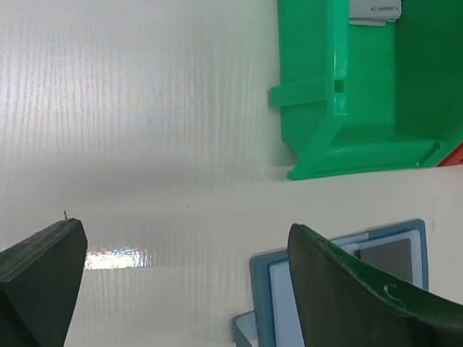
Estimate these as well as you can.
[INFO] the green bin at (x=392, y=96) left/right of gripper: Right
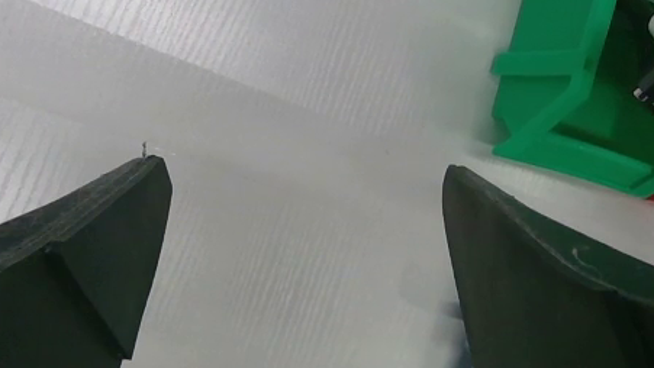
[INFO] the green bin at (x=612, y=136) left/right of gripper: Right
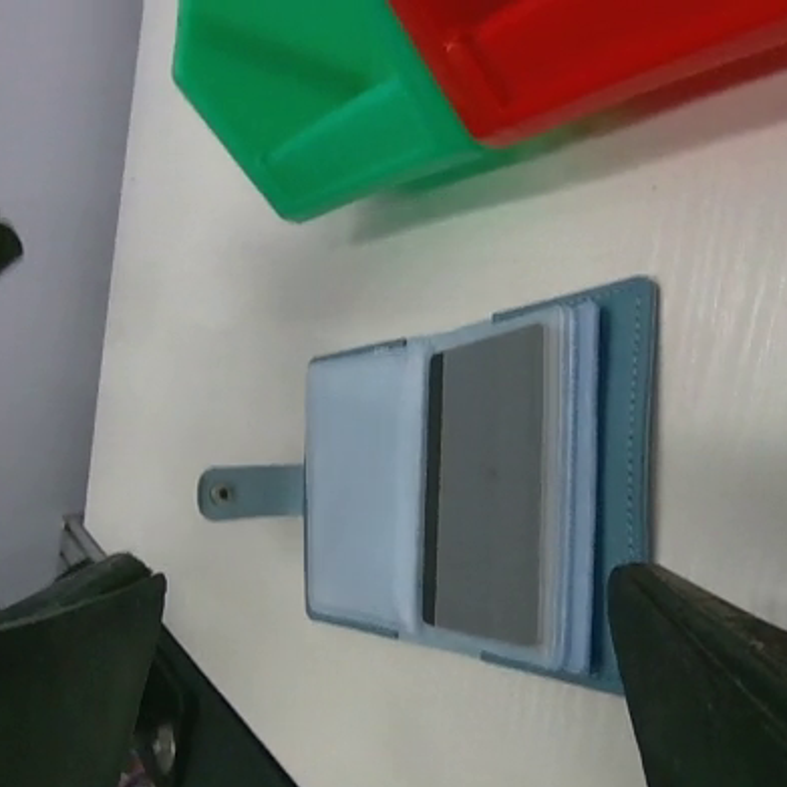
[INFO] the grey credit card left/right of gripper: Right
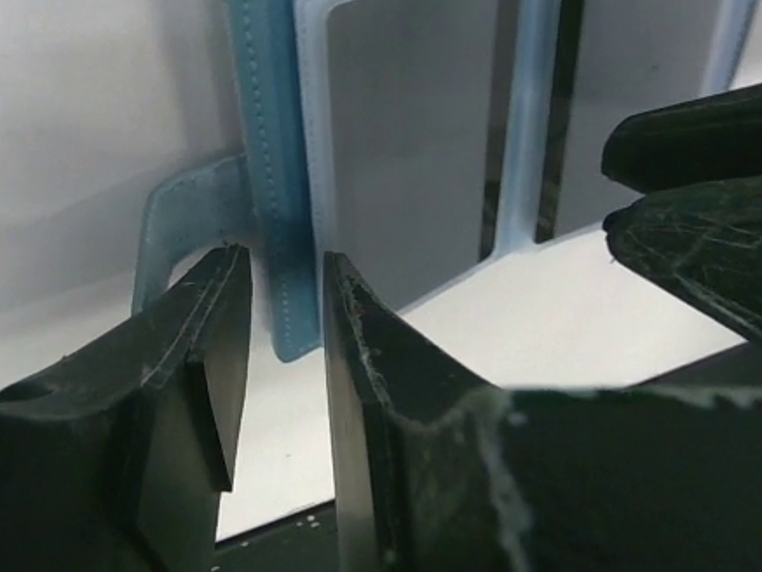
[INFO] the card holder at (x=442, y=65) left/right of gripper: Right
